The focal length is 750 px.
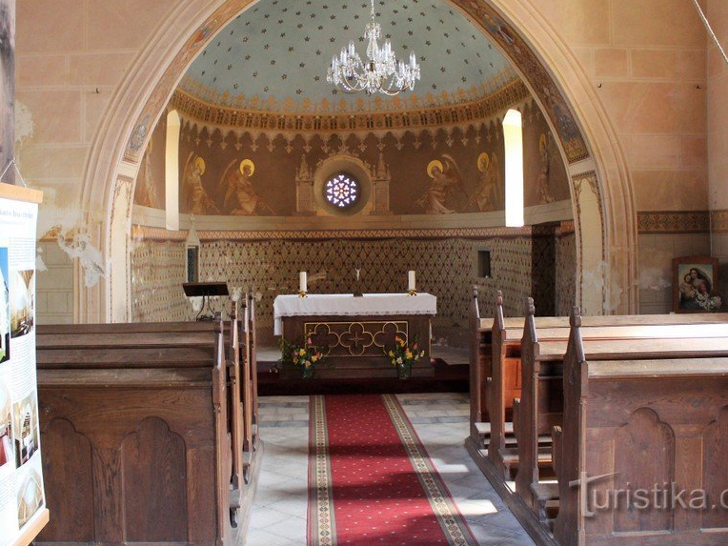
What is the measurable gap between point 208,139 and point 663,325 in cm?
1069

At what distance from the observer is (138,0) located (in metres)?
9.38

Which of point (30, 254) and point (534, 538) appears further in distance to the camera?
point (534, 538)

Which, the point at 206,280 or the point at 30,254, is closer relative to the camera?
the point at 30,254

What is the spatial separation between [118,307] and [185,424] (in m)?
6.16

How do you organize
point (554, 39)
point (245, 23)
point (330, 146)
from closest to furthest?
point (554, 39) → point (245, 23) → point (330, 146)

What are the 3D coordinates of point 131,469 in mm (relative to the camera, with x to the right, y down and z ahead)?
(-1260, 1066, 4053)

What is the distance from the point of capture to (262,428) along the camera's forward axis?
8104 mm

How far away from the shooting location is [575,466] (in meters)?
4.10

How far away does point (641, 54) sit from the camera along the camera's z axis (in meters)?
9.61

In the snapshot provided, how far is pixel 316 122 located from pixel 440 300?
14.8ft

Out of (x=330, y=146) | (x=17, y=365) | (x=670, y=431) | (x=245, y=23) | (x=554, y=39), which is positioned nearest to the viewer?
(x=17, y=365)

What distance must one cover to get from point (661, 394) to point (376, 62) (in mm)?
5836

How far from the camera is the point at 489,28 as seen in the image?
1015 cm

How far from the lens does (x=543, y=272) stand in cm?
1243

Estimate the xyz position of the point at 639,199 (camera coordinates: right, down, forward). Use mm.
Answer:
(3524, -939, 9570)

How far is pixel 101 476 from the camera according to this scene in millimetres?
4047

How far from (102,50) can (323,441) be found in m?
5.68

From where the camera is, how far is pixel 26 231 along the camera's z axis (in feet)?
9.84

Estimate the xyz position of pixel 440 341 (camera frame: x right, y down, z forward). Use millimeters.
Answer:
(1509, 1349, 14741)

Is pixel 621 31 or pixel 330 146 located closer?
pixel 621 31

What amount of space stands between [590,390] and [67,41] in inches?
317

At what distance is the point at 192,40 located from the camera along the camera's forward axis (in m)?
9.55
